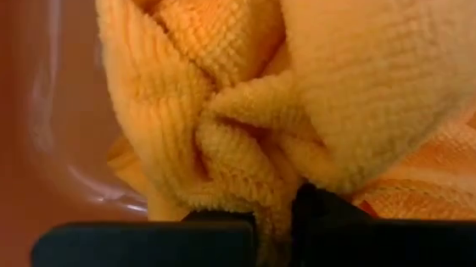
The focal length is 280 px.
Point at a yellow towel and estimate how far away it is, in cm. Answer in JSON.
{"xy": [292, 68], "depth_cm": 7.3}
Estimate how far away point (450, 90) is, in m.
0.064
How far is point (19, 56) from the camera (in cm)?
11.9
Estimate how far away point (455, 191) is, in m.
0.093
